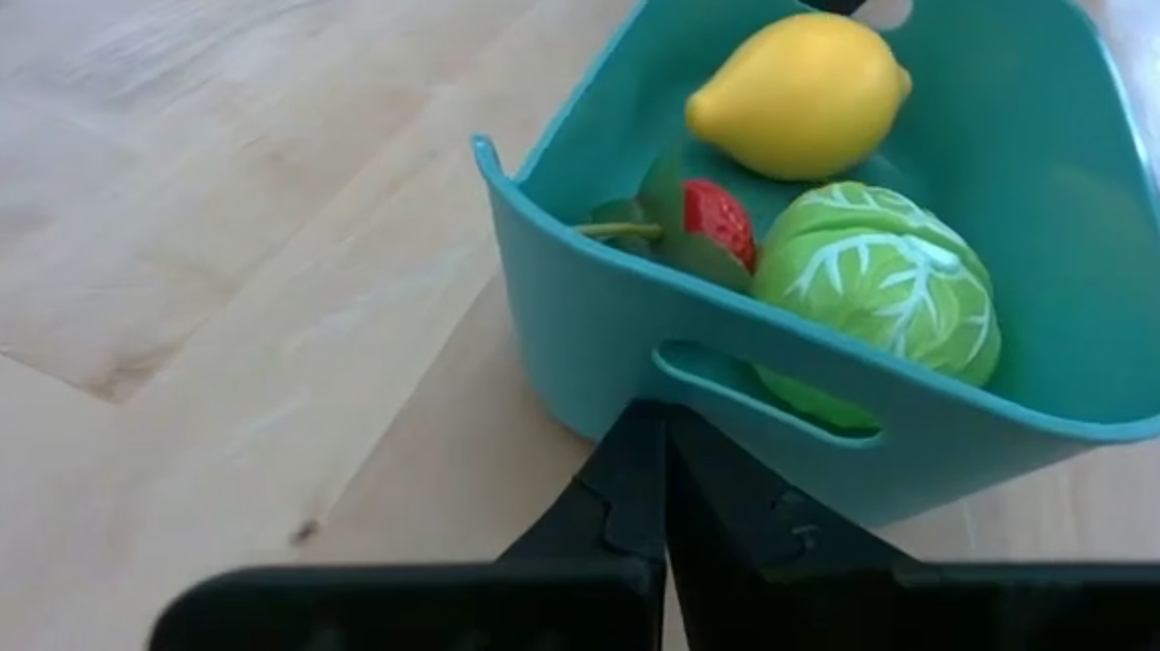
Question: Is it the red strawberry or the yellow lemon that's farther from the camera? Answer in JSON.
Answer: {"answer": "yellow lemon"}

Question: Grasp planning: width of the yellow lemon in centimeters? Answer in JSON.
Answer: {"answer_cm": 4.8}

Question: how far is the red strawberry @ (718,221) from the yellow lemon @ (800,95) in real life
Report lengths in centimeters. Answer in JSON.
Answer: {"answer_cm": 5.4}

